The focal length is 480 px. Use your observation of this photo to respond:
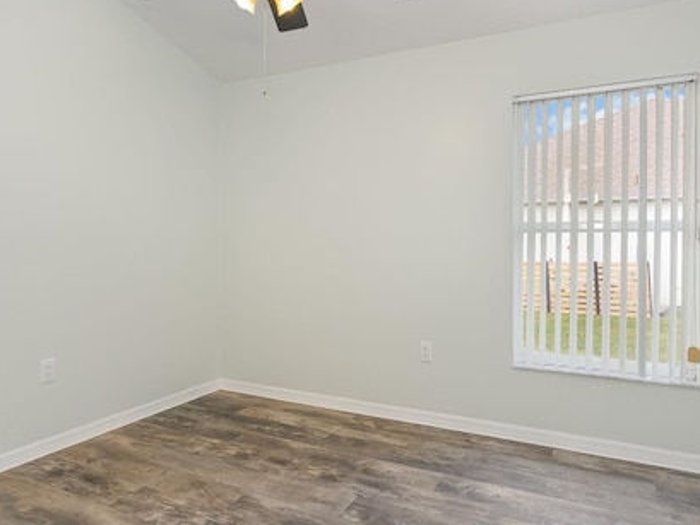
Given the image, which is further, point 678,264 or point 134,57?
point 134,57

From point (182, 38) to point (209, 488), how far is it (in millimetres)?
2861

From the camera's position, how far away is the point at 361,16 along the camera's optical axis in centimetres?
280

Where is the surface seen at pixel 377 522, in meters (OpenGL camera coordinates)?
(0.11, -1.07, -2.03)

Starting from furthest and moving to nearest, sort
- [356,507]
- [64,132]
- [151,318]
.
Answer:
[151,318] → [64,132] → [356,507]

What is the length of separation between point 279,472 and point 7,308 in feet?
5.41

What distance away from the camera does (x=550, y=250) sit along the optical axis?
2.76 metres

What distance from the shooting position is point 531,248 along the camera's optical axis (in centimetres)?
282

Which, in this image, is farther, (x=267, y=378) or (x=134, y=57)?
(x=267, y=378)

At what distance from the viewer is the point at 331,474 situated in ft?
8.03

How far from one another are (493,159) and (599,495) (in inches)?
71.5

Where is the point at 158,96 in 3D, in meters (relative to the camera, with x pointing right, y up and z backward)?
(-1.34, 1.16, -3.30)

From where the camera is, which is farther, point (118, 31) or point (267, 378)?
point (267, 378)

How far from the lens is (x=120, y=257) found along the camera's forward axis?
3.10 meters

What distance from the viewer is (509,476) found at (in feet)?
7.94

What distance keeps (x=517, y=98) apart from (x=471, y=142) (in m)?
0.36

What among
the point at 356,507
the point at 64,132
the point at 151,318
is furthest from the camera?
the point at 151,318

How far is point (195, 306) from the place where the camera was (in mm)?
3670

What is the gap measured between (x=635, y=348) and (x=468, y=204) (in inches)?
47.2

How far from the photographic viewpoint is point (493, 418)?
2919 mm

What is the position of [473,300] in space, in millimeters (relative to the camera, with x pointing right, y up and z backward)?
(756, -226, -2945)

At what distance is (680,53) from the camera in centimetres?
238

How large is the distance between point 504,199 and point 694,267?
1.01 meters
